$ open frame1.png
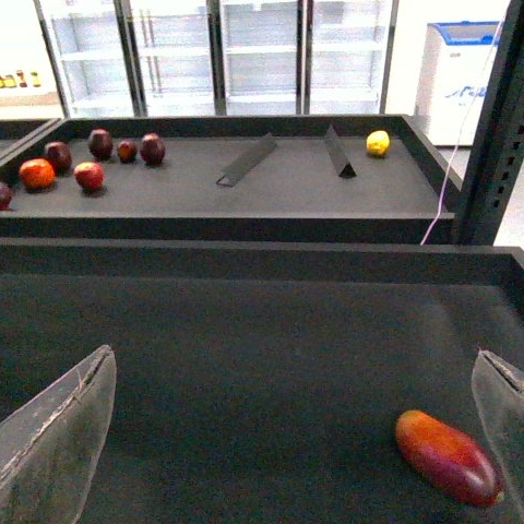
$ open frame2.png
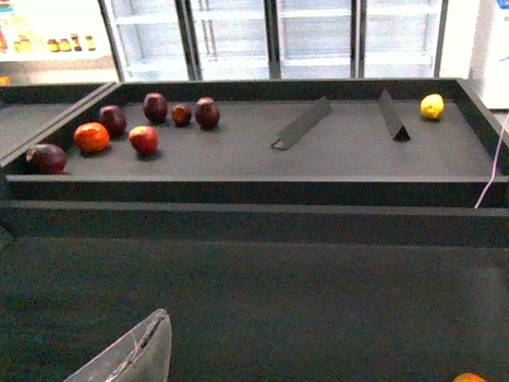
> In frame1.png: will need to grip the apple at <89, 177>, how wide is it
Around 74 mm.
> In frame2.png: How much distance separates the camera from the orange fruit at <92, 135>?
Around 1189 mm.
